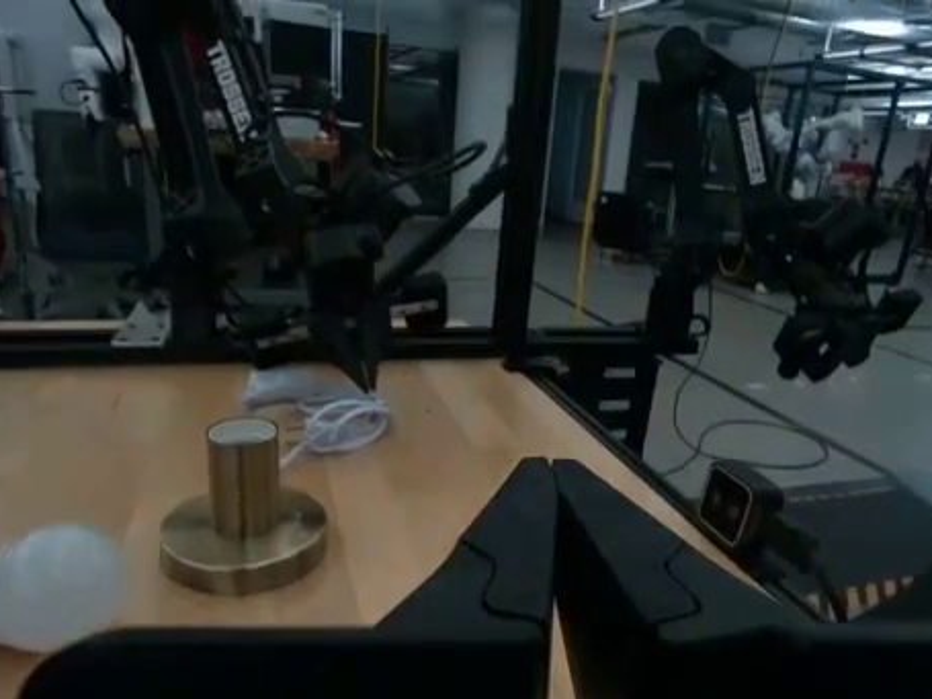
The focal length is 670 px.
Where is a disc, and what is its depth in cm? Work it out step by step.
Location: (216, 564)
Opposite edges: (161, 552), (324, 536)
Size in the image = √((324 - 161)² + (552 - 536)²) = 164 px
True size ≈ 8.8 cm
Distance = focal length · true size / size in the image = 670 · 8.8 / 164 = 36.0 cm
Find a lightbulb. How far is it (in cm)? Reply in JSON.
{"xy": [39, 595], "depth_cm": 29.4}
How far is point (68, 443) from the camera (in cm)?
50.7
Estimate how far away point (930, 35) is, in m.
4.440
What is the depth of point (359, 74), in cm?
407.9
